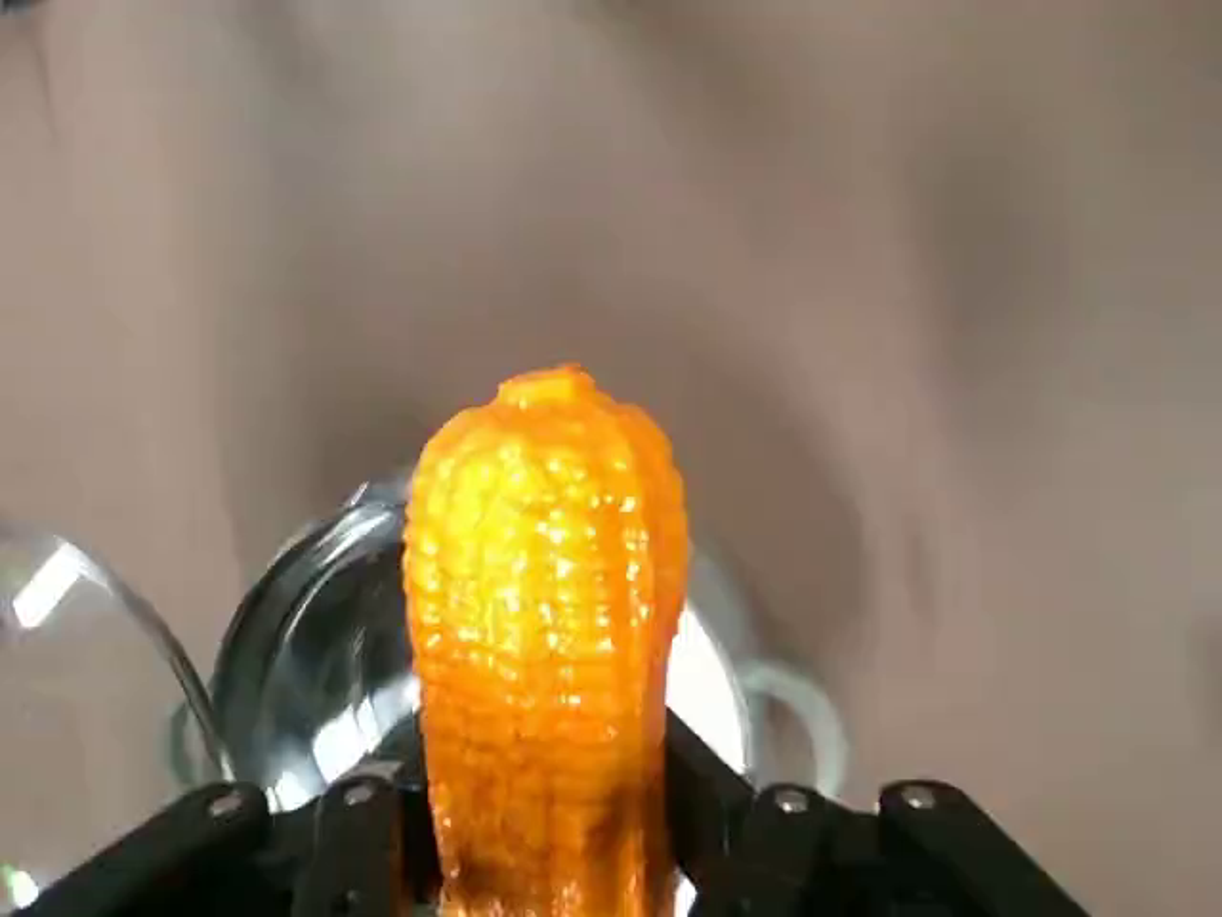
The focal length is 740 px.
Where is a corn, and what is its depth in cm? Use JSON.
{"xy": [545, 558], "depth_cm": 9.6}
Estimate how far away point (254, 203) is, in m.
0.452
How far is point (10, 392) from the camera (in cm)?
49.2
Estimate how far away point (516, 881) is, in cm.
10.3
